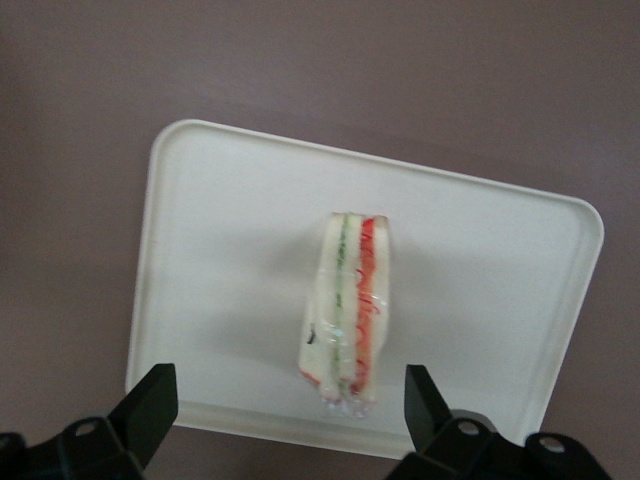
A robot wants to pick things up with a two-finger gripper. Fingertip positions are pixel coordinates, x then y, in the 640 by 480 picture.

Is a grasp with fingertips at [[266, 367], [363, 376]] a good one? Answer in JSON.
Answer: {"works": false, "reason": "finger_hits_object"}

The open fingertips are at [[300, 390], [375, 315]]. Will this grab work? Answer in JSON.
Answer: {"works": false, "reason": "finger_hits_object"}

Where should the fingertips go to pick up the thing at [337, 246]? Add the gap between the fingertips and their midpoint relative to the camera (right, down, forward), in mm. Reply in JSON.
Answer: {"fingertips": [[294, 304], [396, 318]], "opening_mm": 80, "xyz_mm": [18, 51, 301]}

